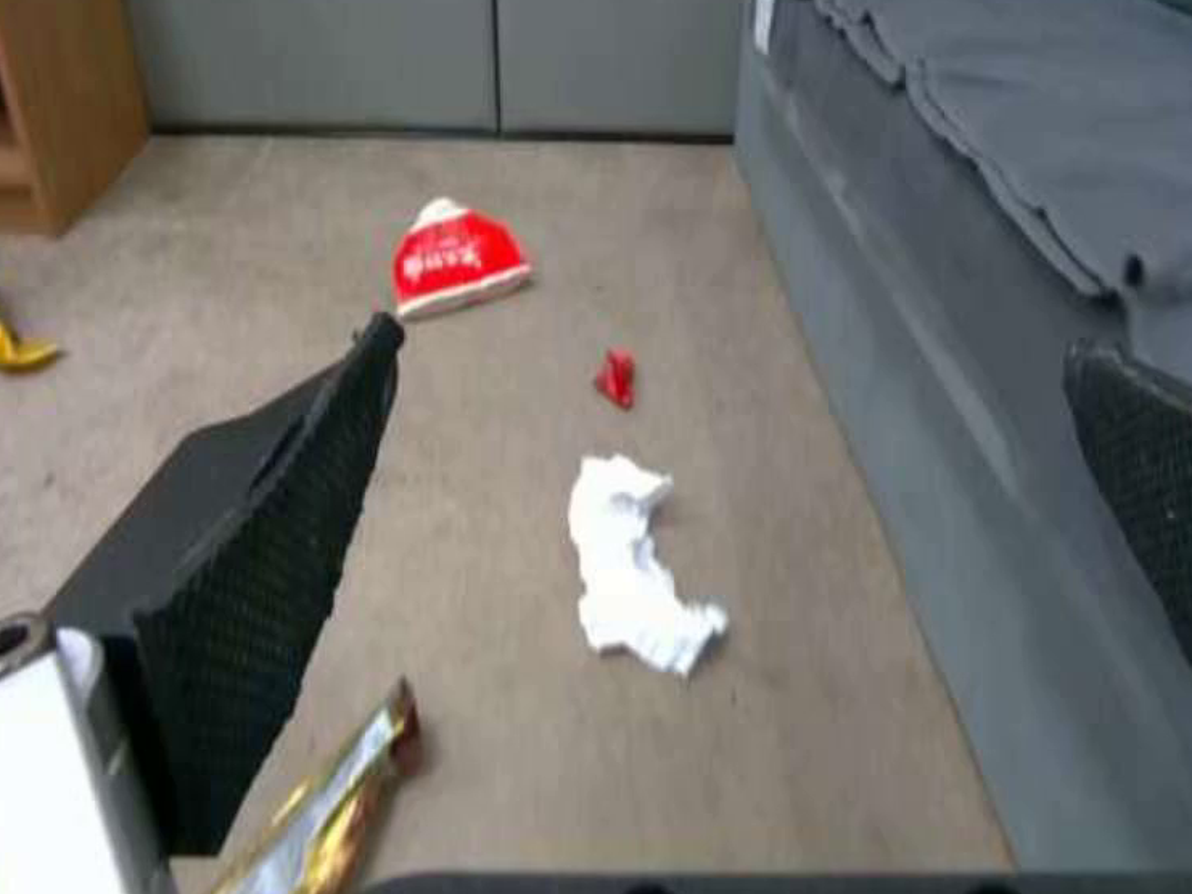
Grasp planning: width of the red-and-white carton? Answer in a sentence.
The red-and-white carton has a width of 14.3 centimetres.
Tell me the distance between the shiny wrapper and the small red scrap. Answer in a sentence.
As the crow flies, the shiny wrapper to the small red scrap is 43.7 centimetres.
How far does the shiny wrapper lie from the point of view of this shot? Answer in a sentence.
The image puts the shiny wrapper at a depth of 47.0 centimetres.
